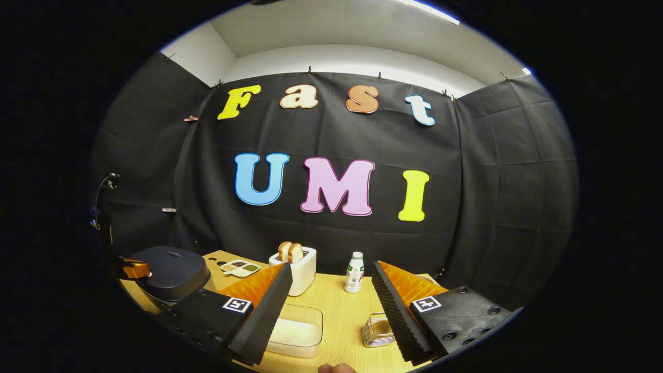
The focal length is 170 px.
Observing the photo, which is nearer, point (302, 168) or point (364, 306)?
point (364, 306)

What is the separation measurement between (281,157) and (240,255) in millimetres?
666

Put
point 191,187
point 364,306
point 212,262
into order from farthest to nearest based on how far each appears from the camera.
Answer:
point 191,187 > point 212,262 > point 364,306

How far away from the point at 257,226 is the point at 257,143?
514mm

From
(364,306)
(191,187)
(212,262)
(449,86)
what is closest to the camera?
(364,306)

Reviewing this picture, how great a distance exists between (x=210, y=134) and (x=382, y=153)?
1.072 metres

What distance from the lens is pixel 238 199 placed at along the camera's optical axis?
0.799m

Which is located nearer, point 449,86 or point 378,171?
point 378,171

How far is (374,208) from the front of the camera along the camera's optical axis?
0.823 metres

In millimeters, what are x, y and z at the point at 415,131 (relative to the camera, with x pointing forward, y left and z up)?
(873, -502, 407)

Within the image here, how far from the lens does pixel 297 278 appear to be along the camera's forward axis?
1.565ft

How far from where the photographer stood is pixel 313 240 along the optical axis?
0.807 metres

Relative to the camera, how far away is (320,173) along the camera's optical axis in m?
0.838

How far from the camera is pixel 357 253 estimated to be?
0.564m

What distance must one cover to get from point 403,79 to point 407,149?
73.2cm

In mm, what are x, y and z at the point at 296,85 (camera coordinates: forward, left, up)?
(880, 243, 783)

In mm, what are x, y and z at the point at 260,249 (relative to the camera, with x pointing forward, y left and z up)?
(786, 391, -365)

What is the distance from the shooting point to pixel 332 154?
0.851 m

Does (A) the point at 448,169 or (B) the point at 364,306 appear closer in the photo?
(B) the point at 364,306

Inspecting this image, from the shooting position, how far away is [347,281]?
1.782 feet

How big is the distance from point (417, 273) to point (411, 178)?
0.640 meters

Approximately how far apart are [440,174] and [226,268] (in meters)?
1.241

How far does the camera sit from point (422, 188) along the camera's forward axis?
0.834 m
